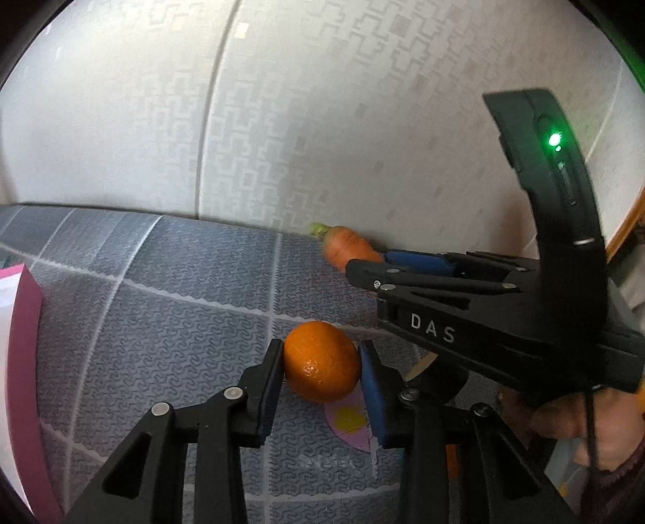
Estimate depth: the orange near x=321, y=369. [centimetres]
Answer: 10.0
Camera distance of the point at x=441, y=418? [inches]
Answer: 2.5
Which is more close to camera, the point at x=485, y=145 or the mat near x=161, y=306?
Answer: mat near x=161, y=306
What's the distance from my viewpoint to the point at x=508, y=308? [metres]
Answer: 0.073
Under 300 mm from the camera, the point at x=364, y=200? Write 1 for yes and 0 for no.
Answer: 1
